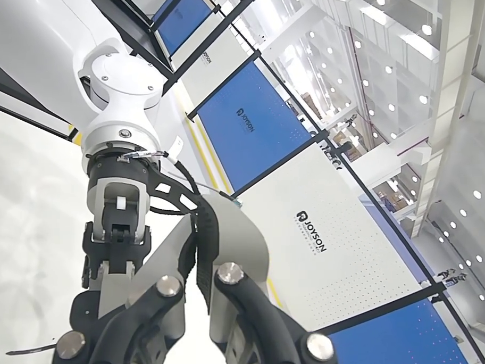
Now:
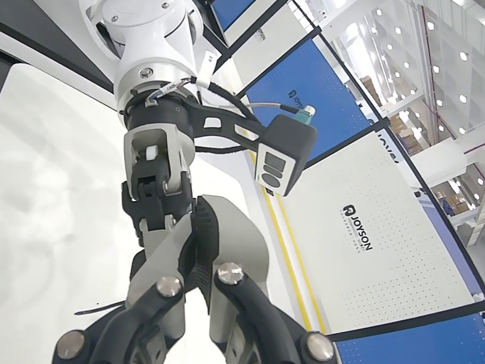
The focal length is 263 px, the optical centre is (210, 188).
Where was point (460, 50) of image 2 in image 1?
[385, 64]
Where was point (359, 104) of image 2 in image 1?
[300, 119]
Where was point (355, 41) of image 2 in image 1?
[293, 61]
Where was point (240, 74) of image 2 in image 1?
[190, 95]
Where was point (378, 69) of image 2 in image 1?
[315, 86]
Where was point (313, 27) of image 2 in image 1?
[253, 51]
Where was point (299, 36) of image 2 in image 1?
[241, 59]
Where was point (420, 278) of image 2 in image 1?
[371, 271]
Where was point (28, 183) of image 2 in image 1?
out of view
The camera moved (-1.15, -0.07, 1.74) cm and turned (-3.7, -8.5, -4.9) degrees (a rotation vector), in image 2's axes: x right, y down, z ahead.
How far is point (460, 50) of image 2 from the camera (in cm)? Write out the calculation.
Match in image 1: (385, 64)
Lens distortion: too large to triangulate
Depth by eye ~ 281.0 cm
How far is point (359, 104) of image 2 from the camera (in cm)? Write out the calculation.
Match in image 1: (300, 119)
Lens distortion: small
Without the rotation = (300, 119) rotated by (3.7, 8.5, 4.9) degrees = (356, 106)
Parallax in x = 356 - 359 = -3 px, too small to triangulate
Depth by eye ~ 138.8 cm
